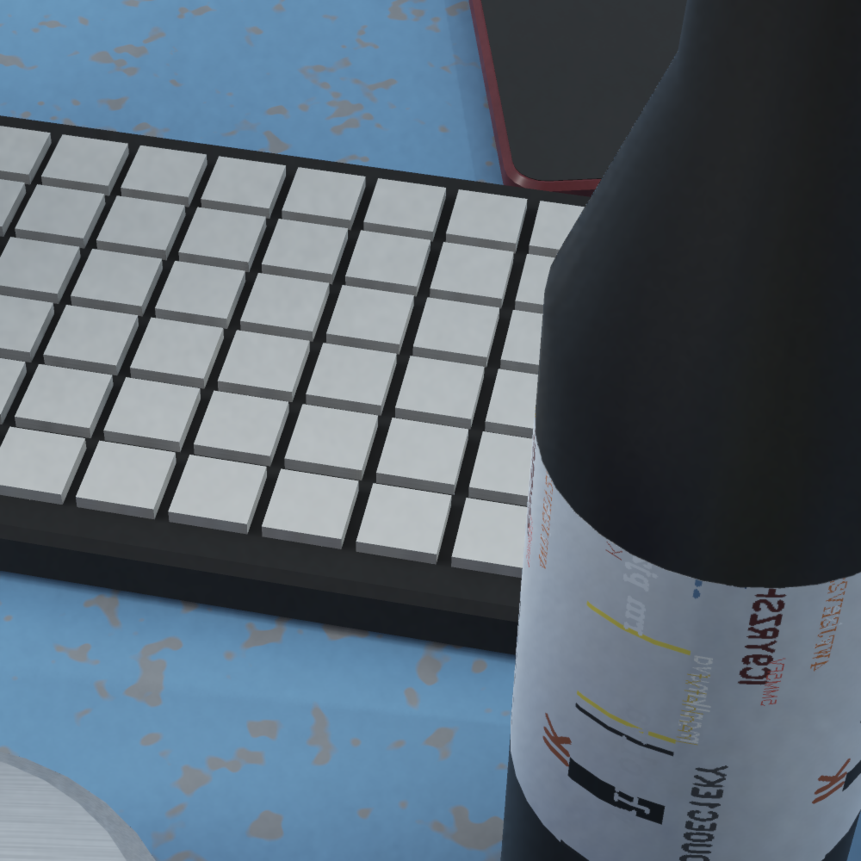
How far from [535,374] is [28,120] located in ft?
0.48

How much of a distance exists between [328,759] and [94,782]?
44mm

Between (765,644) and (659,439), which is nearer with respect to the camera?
(659,439)

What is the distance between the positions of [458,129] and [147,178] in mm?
86

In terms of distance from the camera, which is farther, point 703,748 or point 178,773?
point 178,773

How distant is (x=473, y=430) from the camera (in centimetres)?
45.7

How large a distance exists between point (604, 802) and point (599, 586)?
0.05 metres

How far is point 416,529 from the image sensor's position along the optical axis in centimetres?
43.3

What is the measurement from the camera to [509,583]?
0.43 metres

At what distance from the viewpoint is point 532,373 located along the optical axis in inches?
18.44

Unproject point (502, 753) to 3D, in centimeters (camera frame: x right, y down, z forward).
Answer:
(1.4, 6.1, 41.6)

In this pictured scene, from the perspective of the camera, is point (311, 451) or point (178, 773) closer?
point (178, 773)

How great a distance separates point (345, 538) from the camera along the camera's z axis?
1.426ft

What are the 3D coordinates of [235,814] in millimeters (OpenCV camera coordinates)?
(-36, 71, 405)

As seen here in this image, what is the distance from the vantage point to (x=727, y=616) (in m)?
0.30

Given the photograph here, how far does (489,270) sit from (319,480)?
0.241 feet

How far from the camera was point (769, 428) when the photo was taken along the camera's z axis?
27.6 cm

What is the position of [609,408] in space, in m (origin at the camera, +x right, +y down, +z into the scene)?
(0.023, -0.003, 0.285)

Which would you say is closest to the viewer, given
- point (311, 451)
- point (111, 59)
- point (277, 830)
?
point (277, 830)

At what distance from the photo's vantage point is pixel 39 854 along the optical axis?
0.882 feet

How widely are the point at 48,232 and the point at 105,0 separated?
11.7cm

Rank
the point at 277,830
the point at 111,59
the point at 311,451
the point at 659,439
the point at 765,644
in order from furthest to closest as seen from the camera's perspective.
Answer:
the point at 111,59, the point at 311,451, the point at 277,830, the point at 765,644, the point at 659,439

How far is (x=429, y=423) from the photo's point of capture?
0.46m
